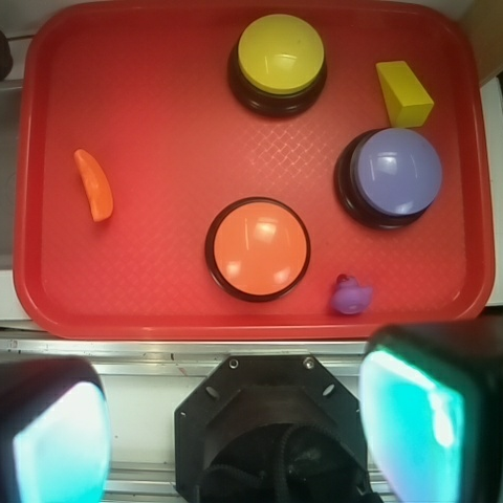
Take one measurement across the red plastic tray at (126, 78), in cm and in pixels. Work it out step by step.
Actual span ≈ 41.0 cm
Edges: (19, 170), (486, 170)
Apparent span = 486 − 19 = 467 px
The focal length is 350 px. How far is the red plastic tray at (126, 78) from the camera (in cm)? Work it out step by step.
Distance from the camera = focal length × actual span ÷ apparent span = 350 × 41.0 ÷ 467 = 30.7 cm
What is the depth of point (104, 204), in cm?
27.8
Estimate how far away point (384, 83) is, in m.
0.302
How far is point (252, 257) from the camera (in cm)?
26.2
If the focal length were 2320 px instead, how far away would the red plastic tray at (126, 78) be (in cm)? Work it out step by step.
Distance from the camera = focal length × actual span ÷ apparent span = 2320 × 41.0 ÷ 467 = 203.7 cm
